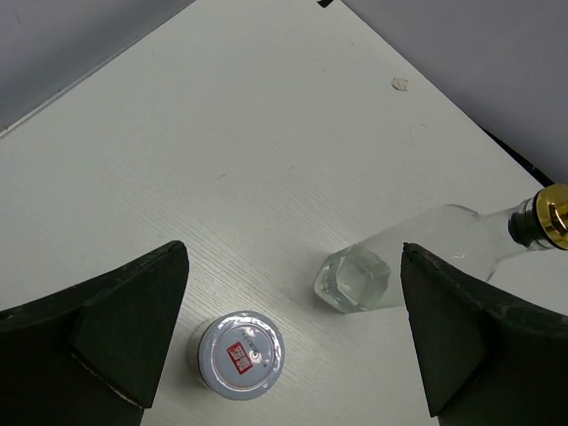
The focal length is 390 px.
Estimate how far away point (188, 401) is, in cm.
33.3
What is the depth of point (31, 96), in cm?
36.8
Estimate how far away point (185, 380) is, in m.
0.34
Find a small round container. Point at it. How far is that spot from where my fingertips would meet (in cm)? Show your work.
Where the fingertips would meet: at (292, 250), depth ≈ 14.9 cm
Small round container: at (236, 350), depth ≈ 27.2 cm
Ahead = object depth − fingertip depth = 27.2 − 14.9 = 12.3 cm
Right of the fingertips ≈ -4.4 cm
Down from the fingertips ≈ 8.5 cm
Distance = √(ahead² + right² + down²) = √(12.3² + (-4.4)² + 8.5²) = 15.6 cm
